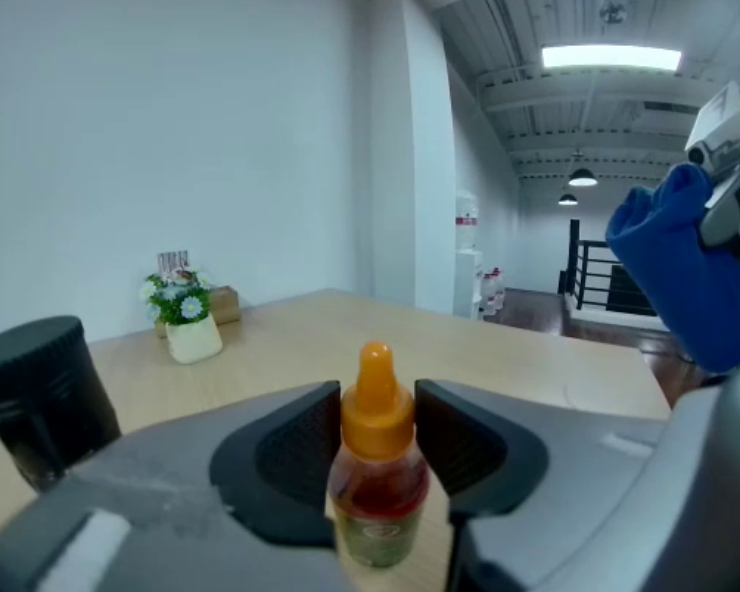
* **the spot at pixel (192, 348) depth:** 35.0 cm.
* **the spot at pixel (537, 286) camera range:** 403.9 cm.
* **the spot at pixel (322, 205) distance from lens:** 84.1 cm.
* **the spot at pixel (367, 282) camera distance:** 112.4 cm.
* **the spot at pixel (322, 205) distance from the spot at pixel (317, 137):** 28.6 cm.
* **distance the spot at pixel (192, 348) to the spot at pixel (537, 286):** 531.5 cm.
